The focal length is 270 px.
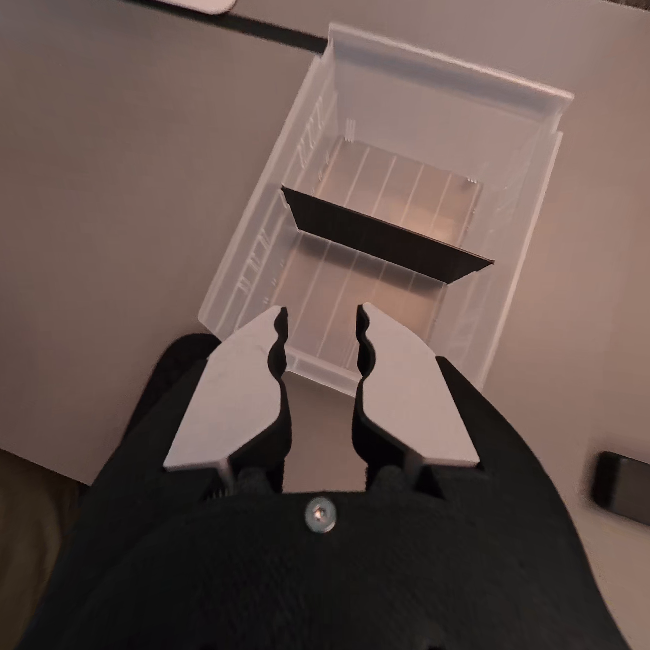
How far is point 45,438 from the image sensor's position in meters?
0.300

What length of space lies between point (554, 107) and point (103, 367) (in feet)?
1.657

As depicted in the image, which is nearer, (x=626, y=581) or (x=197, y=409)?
(x=197, y=409)

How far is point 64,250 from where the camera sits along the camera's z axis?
1.076 feet

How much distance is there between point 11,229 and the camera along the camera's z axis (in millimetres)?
334

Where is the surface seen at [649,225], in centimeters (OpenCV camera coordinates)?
(37.1, -11.4, 31.2)

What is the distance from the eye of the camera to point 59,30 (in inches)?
14.46

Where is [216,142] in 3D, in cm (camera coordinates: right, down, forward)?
(-13.5, -22.8, 34.0)

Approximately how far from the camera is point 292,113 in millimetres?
228

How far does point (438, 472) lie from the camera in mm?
61

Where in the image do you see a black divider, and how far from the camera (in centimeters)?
[378, 235], 26.1 centimeters

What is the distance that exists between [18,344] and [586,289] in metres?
0.649

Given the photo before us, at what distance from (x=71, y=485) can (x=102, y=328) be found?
222 mm

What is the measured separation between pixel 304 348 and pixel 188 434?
0.774 feet

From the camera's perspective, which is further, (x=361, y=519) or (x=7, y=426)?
(x=7, y=426)

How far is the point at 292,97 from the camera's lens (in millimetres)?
345

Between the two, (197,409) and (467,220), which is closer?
(197,409)

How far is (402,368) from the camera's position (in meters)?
0.089
